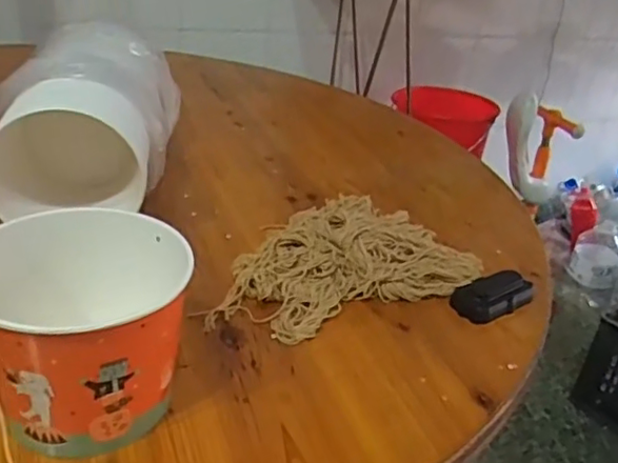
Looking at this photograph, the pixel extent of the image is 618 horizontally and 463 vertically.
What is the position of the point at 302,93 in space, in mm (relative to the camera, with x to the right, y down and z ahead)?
(-13, -290, 1346)

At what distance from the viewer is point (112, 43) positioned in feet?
2.926

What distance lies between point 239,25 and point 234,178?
0.996m

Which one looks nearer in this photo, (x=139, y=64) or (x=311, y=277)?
(x=311, y=277)

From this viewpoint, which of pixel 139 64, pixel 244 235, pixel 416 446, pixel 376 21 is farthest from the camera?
pixel 376 21

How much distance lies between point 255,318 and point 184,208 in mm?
252

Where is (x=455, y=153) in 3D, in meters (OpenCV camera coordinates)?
(0.260, -0.139, 1.131)

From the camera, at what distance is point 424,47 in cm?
215.4

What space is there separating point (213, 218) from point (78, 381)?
41.1 centimetres

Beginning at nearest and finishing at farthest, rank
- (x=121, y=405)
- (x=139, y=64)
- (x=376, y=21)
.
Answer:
(x=121, y=405), (x=139, y=64), (x=376, y=21)

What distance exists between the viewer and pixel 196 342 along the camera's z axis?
615 mm

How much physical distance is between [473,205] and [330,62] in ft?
3.372

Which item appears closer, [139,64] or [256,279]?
[256,279]

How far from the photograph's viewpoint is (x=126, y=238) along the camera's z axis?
549mm

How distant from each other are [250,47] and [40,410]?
59.21 inches

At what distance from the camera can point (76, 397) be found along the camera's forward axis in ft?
1.492

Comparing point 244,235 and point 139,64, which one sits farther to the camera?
point 139,64

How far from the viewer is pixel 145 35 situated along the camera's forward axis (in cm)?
176.5

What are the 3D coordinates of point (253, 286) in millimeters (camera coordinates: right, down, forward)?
(-59, 58, 681)

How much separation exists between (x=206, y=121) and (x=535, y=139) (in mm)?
993

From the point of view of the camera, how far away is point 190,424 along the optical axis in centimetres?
53.0

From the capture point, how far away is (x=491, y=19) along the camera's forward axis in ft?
6.545

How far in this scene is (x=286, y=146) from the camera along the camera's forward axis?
107.3 centimetres
